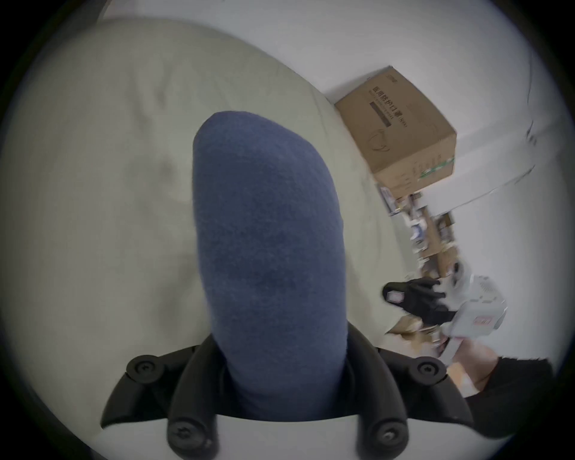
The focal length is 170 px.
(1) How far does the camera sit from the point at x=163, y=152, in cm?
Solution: 15.0
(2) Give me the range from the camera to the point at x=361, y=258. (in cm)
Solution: 34.7
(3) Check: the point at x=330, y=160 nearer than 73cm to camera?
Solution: Yes.
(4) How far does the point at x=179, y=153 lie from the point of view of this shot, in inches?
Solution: 6.4
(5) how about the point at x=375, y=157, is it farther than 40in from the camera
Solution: No.
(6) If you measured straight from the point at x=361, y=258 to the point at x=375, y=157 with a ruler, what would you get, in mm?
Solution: 617
